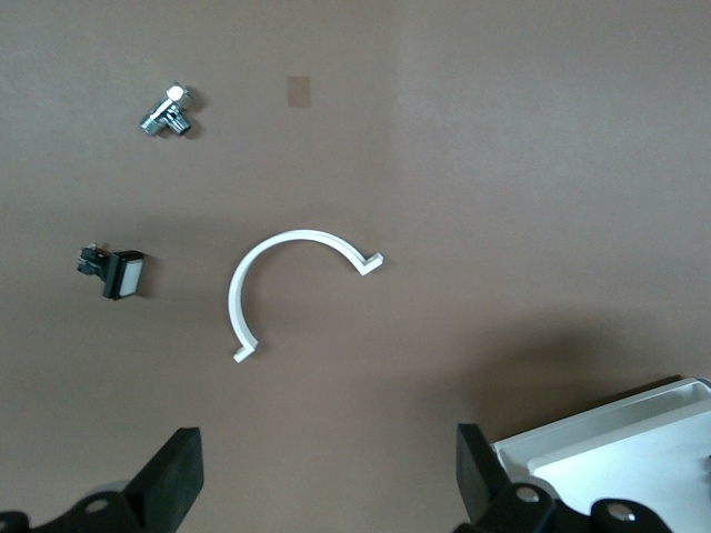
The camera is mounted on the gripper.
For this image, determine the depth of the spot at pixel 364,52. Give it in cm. roughly 43.1 cm
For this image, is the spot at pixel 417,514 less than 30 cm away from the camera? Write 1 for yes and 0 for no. 0
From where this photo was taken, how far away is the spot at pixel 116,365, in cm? roughly 49.9 cm
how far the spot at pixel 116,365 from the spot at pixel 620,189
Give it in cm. roughly 60.3 cm
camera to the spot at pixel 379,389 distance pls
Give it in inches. roughly 20.1 in
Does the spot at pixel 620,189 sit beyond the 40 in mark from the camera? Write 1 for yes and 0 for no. 0
